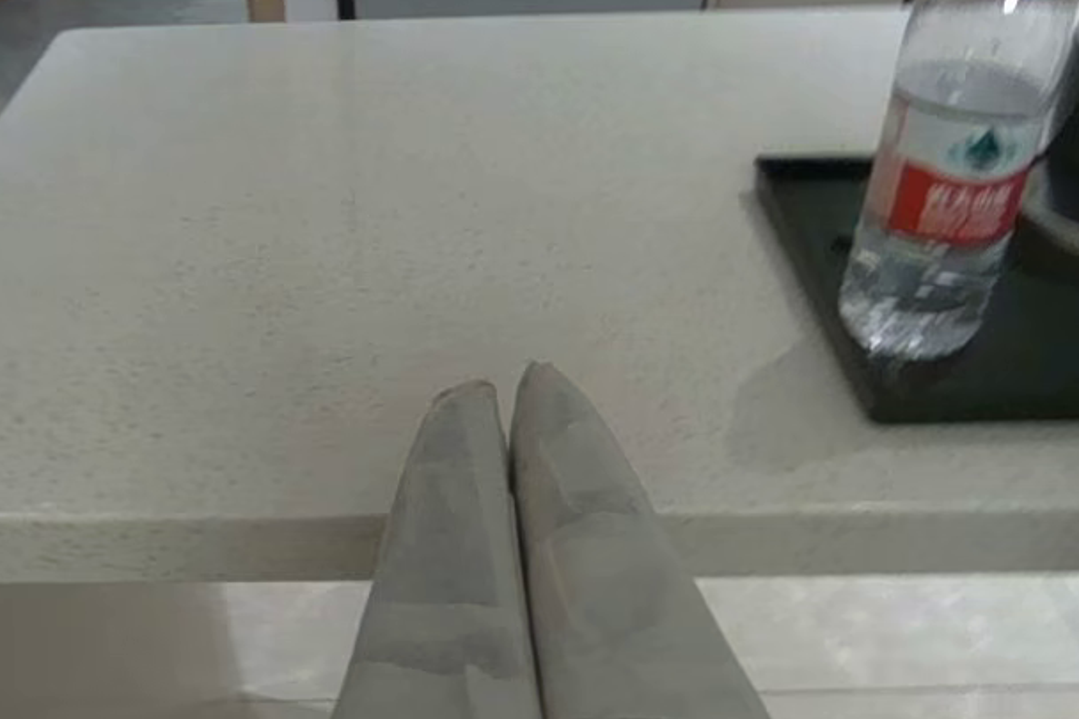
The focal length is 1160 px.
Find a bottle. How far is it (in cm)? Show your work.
Pixel: (946, 171)
Opposite edges: (893, 83), (1055, 124)
Apparent size = sqrt((1055 - 893)^2 + (124 - 83)^2) = 167 px
True size: about 6.6 cm
Depth = focal length * true size / apparent size = 1160 * 6.6 / 167 = 45.8 cm
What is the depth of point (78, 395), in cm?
54.5
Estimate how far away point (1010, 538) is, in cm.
47.9
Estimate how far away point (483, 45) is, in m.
0.89
